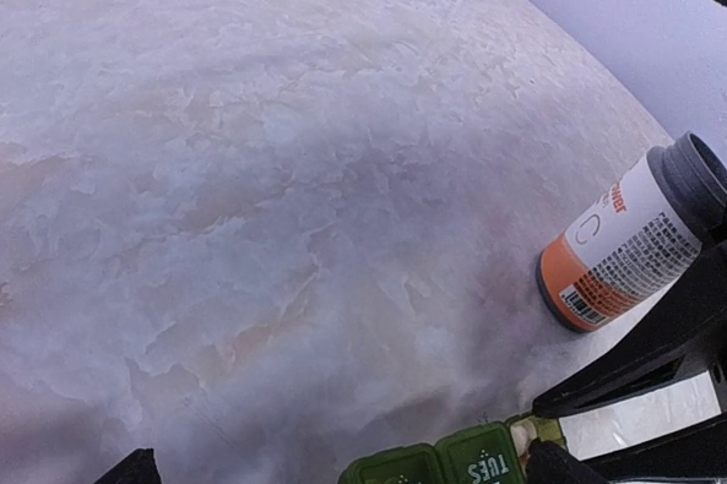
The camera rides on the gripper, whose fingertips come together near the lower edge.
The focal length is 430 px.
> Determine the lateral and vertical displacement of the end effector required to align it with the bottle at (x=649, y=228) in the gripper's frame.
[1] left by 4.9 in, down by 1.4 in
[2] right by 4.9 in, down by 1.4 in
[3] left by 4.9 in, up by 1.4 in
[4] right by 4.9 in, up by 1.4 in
4
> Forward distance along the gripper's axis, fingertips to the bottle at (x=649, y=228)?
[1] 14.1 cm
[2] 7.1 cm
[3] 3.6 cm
2
